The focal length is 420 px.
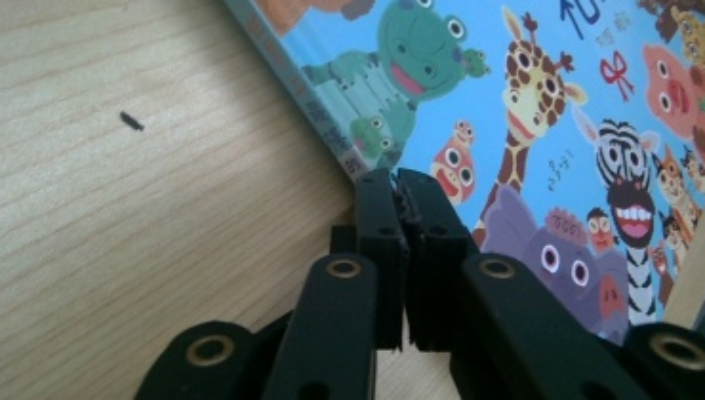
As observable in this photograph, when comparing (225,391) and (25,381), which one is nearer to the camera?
(225,391)

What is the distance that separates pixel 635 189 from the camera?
0.20m

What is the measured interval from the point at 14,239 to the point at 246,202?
0.160ft

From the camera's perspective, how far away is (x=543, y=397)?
4.8 cm

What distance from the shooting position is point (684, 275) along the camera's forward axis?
21.8 centimetres

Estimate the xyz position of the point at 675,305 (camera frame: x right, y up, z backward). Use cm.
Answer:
(16.3, -5.4, -20.8)

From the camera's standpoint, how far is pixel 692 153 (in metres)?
0.23

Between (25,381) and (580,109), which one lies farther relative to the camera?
(580,109)

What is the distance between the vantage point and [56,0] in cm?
9.5

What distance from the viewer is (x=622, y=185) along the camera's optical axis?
0.19 meters

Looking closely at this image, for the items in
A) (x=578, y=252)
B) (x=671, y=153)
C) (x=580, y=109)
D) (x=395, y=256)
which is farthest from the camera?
(x=671, y=153)

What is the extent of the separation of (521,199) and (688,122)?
0.509 ft

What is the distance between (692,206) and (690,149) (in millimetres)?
34

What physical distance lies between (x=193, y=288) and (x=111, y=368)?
2.3 cm

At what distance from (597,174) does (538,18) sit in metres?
0.07

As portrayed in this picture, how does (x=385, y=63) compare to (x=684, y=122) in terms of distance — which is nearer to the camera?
(x=385, y=63)

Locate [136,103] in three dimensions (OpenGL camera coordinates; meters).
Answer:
(-0.052, 0.023, -0.100)

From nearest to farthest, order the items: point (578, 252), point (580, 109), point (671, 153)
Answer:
point (578, 252) → point (580, 109) → point (671, 153)

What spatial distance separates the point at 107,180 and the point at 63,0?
44 millimetres

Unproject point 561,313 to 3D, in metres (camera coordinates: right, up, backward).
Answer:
(0.031, -0.017, -0.061)

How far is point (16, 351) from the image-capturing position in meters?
0.08

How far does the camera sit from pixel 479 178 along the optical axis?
0.471ft

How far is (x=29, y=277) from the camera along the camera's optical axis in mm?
84
